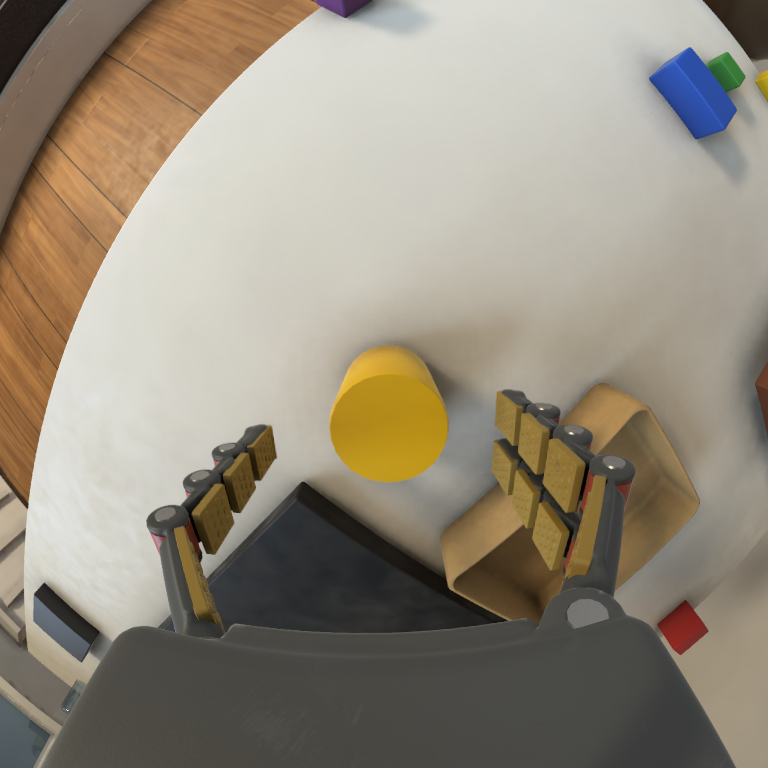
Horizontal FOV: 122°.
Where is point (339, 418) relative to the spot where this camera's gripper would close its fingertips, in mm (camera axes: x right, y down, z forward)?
(-19, -15, -17)

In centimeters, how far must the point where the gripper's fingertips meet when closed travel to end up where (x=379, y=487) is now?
7.4

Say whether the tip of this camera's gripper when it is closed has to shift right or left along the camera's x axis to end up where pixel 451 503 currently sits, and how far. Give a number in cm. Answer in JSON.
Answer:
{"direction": "right", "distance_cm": 4.6}

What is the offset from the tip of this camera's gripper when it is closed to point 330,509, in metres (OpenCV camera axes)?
(-0.035, 0.053, 0.058)

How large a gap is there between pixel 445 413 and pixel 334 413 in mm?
46

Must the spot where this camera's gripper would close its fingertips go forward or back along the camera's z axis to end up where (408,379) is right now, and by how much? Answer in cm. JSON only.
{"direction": "back", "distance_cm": 2.2}

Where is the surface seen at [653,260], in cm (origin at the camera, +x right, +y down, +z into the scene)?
(18.2, -8.3, 18.6)

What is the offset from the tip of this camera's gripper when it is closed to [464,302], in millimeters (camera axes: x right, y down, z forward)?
(46, -75, 31)

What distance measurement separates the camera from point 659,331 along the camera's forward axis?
19.9 cm

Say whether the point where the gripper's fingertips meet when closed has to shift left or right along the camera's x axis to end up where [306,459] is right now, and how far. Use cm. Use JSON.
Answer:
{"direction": "left", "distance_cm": 5.0}

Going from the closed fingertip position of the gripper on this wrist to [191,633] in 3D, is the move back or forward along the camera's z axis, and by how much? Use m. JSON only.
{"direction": "back", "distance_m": 0.108}

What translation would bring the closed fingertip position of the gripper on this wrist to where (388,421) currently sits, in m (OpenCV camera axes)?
(0.002, -0.014, -0.017)

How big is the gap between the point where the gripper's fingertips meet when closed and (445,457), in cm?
7.1

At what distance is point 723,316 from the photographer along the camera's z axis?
19.4 centimetres

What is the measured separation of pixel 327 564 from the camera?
0.731 ft

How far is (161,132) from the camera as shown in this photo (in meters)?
0.764

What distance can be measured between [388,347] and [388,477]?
0.241 ft

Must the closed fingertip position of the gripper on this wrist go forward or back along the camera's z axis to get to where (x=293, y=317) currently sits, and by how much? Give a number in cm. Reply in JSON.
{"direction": "forward", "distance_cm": 3.3}

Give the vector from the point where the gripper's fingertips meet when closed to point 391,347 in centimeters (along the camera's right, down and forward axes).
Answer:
(0.4, -4.9, 3.1)

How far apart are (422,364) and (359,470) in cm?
6.6
